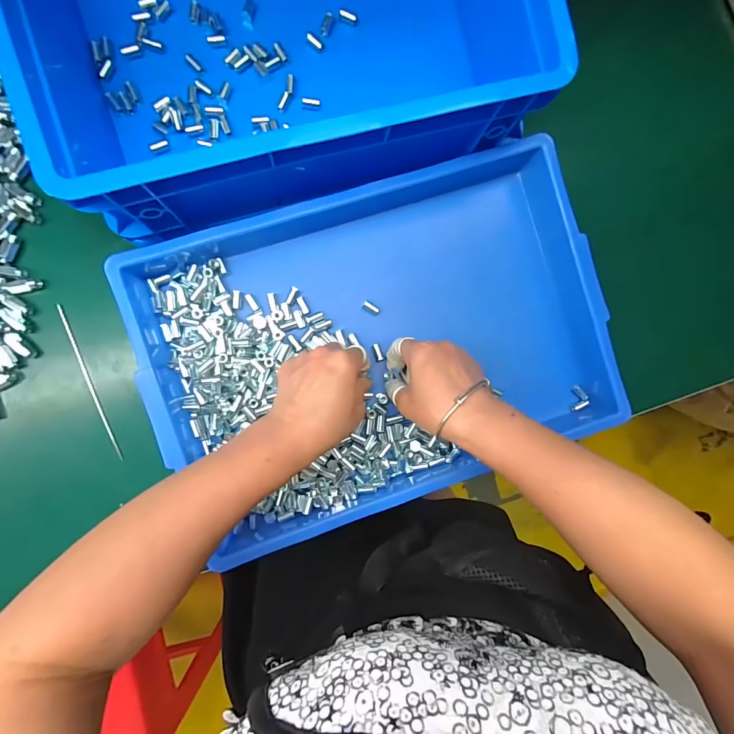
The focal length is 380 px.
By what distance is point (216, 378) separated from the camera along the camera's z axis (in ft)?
1.191

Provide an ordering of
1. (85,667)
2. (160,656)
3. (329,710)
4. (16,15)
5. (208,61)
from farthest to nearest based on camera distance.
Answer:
1. (160,656)
2. (208,61)
3. (16,15)
4. (85,667)
5. (329,710)

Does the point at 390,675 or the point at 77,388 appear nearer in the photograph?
the point at 390,675

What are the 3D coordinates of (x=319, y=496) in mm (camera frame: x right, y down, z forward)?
(-46, 125, 372)

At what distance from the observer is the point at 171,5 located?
1.193ft

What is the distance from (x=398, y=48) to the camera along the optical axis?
0.383 meters

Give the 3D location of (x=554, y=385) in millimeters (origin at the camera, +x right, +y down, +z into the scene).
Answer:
(209, 21, 426)

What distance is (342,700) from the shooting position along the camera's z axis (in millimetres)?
149

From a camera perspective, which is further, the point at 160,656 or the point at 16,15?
the point at 160,656

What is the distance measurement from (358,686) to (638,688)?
0.115 m

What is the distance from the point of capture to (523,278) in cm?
42.6

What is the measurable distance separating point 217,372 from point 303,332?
91 millimetres

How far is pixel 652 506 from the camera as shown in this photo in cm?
23.6

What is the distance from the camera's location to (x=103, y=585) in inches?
8.47

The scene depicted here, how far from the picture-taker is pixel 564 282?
1.300 feet

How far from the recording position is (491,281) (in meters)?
0.436

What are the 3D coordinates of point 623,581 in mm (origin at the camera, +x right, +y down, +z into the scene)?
(157, 132, 235)

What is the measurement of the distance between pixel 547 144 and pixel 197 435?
435 millimetres

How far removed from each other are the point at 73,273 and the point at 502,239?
441mm

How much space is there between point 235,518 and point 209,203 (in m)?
0.286

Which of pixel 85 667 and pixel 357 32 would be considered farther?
pixel 357 32

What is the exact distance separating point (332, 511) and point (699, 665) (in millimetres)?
272

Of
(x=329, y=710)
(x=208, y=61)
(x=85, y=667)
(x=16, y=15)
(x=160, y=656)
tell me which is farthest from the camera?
(x=160, y=656)
